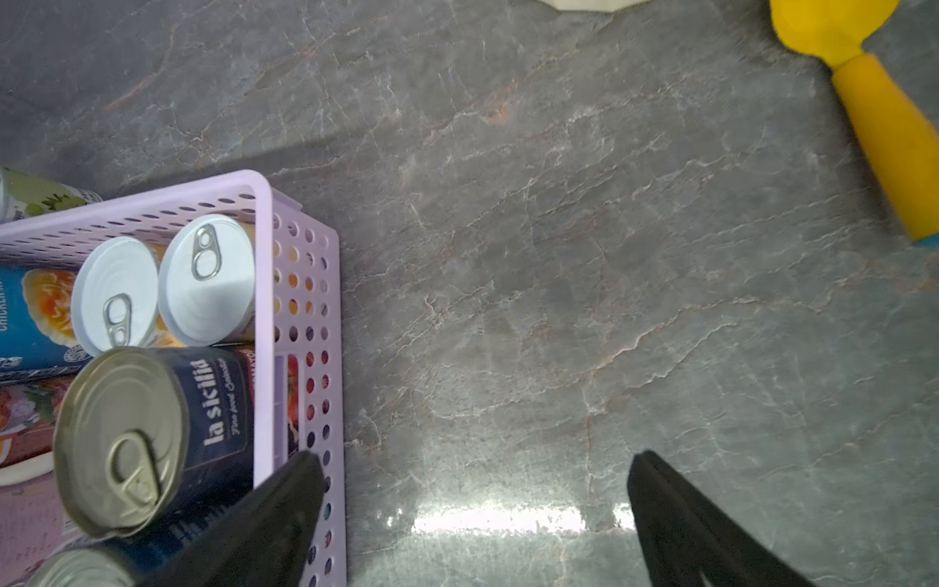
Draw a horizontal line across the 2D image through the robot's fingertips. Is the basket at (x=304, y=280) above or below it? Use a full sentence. The basket at (x=304, y=280) appears above the robot's fingertips in the 2D image.
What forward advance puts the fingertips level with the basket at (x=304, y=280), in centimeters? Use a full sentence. The gripper's remaining advance to be level with the basket at (x=304, y=280) is 11.9 centimeters.
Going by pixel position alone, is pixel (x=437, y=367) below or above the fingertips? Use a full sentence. In the photo, pixel (x=437, y=367) is above the fingertips.
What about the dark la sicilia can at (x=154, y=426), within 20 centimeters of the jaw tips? Yes
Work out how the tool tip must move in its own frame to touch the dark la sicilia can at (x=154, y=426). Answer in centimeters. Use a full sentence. In the gripper's frame, the offset from the fingertips to the dark la sicilia can at (x=154, y=426) is 13.6 centimeters left, 2.5 centimeters down and 3.7 centimeters forward.
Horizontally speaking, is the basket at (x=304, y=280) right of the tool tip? No
